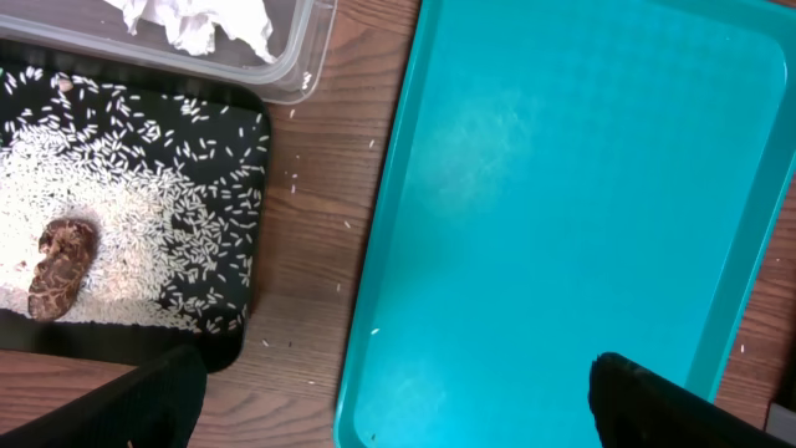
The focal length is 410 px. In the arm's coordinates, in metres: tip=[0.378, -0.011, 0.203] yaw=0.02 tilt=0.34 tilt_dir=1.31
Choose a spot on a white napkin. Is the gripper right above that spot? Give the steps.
White napkin: at (194, 26)
Going straight down, the gripper lands at: (371, 236)
Offset right in the image ≈ -0.107 m
Offset up in the image ≈ 0.132 m
Image right, in the arm's axes = (cos(yaw), sin(yaw)) = (cos(0.02), sin(0.02)) = (1.000, 0.020)
Image up, in the arm's axes = (-sin(yaw), cos(yaw)) = (-0.020, 1.000)
Move = offset right · image right + offset up · image up = -0.107 · (1.000, 0.020) + 0.132 · (-0.020, 1.000) = (-0.110, 0.130) m
Goal = tip + move = (0.378, -0.011) + (-0.110, 0.130) = (0.268, 0.119) m
Distance to move = √((-0.110)² + 0.130²) = 0.170 m
Lined up (within 0.02 m)? 0.170 ≥ 0.02, so no
